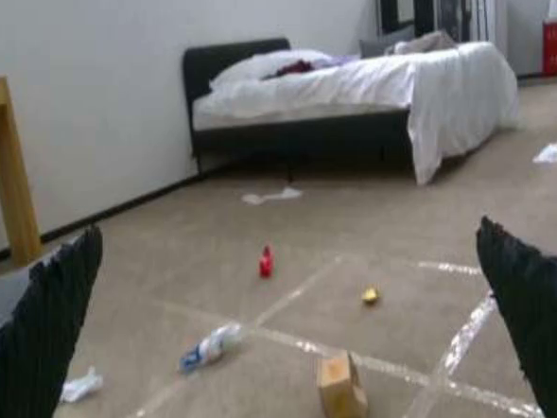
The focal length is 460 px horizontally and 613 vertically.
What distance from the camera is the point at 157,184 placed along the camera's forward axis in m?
3.54

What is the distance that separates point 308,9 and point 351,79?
96.25 inches

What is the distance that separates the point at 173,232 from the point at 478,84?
2120mm

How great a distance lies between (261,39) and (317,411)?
3.79m

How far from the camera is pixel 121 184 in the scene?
330.2cm

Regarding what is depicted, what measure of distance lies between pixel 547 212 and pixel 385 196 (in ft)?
2.63

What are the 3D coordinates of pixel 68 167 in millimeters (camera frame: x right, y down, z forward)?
(-1397, -204, 3005)

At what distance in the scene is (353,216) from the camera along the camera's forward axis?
2.35 meters

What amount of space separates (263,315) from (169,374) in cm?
36.3

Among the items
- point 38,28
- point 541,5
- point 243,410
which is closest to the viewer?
point 243,410

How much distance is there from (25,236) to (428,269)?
2060mm

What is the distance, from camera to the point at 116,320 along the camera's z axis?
1692 mm

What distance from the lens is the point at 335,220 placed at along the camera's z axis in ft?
7.65

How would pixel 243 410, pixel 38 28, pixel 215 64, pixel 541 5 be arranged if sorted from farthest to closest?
pixel 541 5
pixel 215 64
pixel 38 28
pixel 243 410

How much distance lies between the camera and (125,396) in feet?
4.02

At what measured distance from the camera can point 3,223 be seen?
270.1 centimetres

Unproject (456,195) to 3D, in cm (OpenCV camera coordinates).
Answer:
(88.1, -4.8, 234.4)

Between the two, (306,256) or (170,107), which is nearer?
(306,256)

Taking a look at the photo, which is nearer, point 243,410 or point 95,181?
point 243,410

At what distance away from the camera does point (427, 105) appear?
2.56 metres

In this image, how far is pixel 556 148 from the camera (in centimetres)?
281.6

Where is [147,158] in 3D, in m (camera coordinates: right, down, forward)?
(-1.000, -0.288, 3.493)

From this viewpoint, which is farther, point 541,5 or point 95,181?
point 541,5
